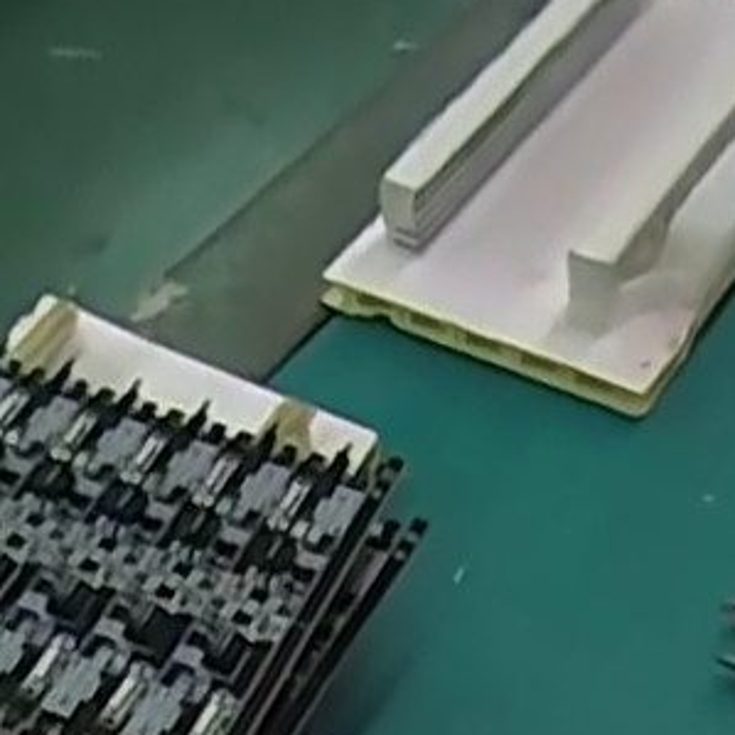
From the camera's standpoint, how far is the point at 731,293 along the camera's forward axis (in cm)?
42.7

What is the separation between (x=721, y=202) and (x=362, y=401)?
0.100 metres

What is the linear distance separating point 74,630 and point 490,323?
0.485 feet

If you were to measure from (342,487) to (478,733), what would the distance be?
0.060m

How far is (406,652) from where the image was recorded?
0.342m

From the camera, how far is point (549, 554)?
36.8cm

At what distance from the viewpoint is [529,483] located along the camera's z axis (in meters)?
0.380

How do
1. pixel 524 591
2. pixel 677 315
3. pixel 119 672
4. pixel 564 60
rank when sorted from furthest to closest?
pixel 564 60
pixel 677 315
pixel 524 591
pixel 119 672

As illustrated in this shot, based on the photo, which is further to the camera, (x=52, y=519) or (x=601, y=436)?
(x=601, y=436)

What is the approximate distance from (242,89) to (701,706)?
275 mm

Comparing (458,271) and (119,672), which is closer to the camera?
(119,672)

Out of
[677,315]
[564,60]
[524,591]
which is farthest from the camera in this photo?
[564,60]

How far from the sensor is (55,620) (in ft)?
0.971

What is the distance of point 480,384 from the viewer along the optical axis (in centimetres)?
40.4

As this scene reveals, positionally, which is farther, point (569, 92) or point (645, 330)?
point (569, 92)

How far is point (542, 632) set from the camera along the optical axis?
35.3cm

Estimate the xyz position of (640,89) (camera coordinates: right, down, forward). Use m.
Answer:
(0.079, -0.080, 0.461)

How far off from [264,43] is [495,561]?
0.235 m

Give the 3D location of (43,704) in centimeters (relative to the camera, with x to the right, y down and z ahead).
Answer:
(-5.5, 5.7, 28.5)

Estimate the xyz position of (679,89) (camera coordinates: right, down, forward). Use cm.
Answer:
(8.9, -7.9, 45.4)

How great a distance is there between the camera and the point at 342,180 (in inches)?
18.89

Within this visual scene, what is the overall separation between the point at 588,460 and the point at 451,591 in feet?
0.170

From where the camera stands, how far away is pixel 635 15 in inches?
19.10
